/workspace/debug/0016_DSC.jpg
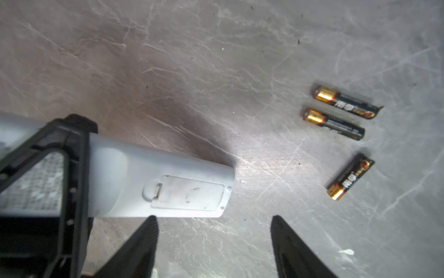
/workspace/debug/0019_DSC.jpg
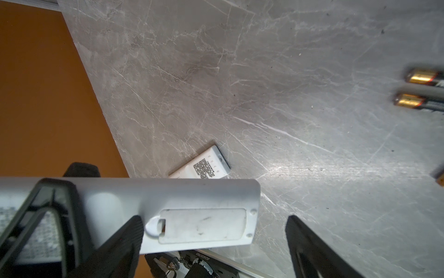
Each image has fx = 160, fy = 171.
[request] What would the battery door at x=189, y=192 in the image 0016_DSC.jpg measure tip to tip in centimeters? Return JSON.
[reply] {"result_cm": 6.9}
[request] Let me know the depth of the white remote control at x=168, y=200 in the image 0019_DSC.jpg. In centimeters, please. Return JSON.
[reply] {"result_cm": 10.0}
